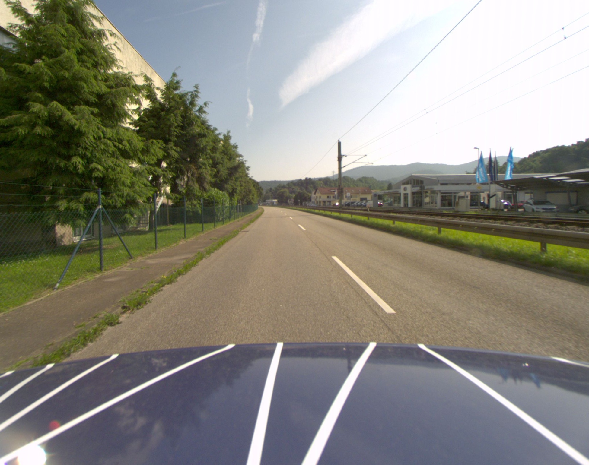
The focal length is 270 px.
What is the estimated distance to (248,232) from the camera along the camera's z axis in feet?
52.6

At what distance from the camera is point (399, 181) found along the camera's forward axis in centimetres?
6120

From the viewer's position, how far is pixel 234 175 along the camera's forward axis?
2519 cm

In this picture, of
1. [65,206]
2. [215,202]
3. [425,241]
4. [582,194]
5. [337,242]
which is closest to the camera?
[65,206]

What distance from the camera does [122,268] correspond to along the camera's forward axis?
271 inches

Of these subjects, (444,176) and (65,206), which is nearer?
(65,206)

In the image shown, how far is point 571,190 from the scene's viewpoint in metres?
29.4

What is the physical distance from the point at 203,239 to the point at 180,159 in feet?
18.3

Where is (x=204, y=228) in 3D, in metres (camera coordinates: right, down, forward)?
(-5.42, -0.25, 16.11)

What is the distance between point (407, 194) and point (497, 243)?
53450 mm

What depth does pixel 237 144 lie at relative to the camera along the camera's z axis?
119 ft

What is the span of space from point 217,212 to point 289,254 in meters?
12.4

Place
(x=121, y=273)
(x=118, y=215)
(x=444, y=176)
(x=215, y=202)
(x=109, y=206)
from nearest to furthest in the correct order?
(x=121, y=273) → (x=109, y=206) → (x=118, y=215) → (x=215, y=202) → (x=444, y=176)

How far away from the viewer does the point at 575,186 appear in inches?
1079

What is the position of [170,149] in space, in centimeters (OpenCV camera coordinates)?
(-638, -425, 1339)

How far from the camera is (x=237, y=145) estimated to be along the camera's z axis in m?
35.5

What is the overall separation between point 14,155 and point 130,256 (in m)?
3.86

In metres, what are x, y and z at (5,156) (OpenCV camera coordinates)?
(-7.67, -2.00, 6.73)

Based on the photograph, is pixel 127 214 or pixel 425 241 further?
pixel 425 241

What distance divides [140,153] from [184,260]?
4.48m

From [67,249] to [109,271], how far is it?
245 inches

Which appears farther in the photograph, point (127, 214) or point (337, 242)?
point (337, 242)

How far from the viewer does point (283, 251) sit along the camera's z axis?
375 inches
